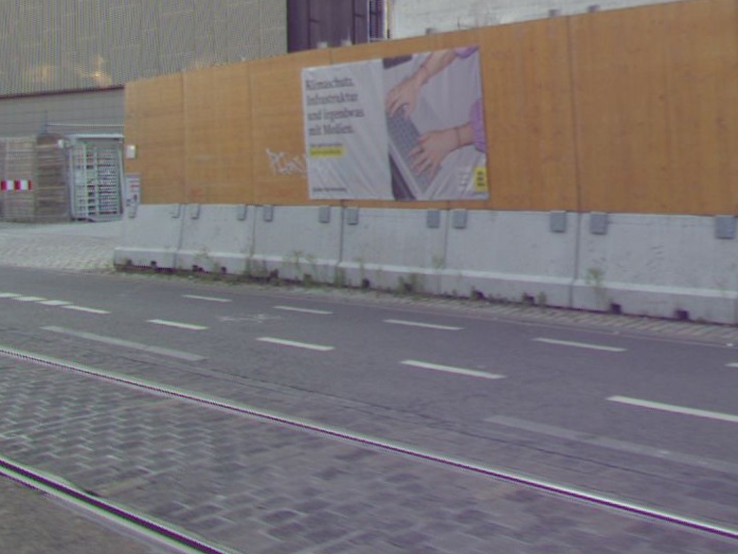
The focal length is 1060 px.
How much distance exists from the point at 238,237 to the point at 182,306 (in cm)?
292

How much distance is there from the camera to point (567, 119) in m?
10.7

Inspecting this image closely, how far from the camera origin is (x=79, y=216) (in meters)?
31.7

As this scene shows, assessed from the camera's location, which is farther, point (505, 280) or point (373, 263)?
point (373, 263)

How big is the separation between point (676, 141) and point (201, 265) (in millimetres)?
8512

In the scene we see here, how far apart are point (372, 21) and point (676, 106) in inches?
1293

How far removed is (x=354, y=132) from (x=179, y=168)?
4537mm

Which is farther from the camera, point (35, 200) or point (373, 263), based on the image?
point (35, 200)

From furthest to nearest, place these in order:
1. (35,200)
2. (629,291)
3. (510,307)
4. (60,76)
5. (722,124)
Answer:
(60,76)
(35,200)
(510,307)
(629,291)
(722,124)

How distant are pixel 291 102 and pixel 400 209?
2489mm

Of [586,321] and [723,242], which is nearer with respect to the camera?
[723,242]

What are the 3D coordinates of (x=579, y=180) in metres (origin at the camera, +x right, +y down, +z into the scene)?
(2.17, -0.95, 10.73)

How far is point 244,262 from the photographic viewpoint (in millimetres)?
15439

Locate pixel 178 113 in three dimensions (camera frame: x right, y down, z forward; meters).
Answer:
(-2.89, -2.49, 17.00)

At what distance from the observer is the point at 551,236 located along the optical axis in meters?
11.1

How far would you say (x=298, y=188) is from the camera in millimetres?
14557

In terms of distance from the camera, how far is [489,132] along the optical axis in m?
11.6

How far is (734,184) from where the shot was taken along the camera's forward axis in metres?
9.31

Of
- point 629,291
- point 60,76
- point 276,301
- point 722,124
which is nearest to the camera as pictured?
point 722,124

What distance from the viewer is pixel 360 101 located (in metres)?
13.3

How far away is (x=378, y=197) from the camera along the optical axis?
13.3m

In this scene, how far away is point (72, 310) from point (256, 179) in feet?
11.5

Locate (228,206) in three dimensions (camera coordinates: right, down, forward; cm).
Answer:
(-200, -103, 1608)
